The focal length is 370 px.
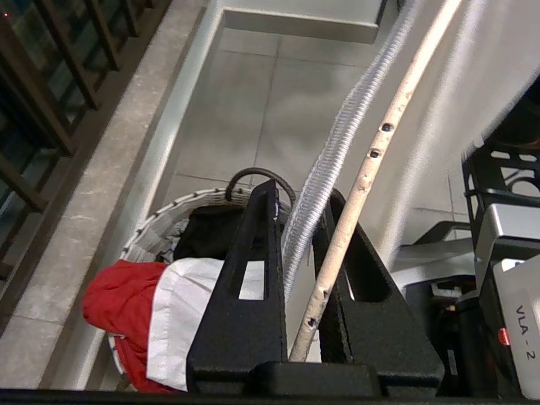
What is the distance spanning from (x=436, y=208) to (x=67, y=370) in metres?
0.94

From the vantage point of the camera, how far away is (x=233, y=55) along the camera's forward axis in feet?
4.89

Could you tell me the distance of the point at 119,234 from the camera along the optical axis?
0.75 metres

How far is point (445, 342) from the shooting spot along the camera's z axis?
63.8 cm

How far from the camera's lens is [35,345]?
1.951 ft

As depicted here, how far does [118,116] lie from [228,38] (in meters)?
0.87

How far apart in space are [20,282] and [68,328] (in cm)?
11.4

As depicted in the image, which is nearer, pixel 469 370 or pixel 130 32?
pixel 469 370

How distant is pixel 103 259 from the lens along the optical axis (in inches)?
27.84

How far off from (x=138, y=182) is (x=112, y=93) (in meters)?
0.22

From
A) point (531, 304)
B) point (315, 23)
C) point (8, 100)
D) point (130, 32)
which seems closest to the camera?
point (531, 304)

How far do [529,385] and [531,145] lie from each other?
374 mm

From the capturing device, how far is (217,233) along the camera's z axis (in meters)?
0.65

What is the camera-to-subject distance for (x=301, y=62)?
1.44 meters

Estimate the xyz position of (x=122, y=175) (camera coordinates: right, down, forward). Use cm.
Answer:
(-31.5, -5.7, 77.7)

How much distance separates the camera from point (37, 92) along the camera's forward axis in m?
0.60

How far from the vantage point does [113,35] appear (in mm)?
894

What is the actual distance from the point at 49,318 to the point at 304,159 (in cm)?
79.3

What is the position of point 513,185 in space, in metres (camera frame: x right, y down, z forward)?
(0.389, -0.027, 0.588)

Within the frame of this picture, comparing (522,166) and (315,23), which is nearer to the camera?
(522,166)

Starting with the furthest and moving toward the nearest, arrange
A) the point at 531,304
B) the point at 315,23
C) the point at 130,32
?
1. the point at 315,23
2. the point at 130,32
3. the point at 531,304

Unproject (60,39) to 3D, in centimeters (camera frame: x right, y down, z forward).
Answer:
(-37.3, -29.0, 64.3)

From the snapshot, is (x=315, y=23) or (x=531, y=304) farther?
(x=315, y=23)
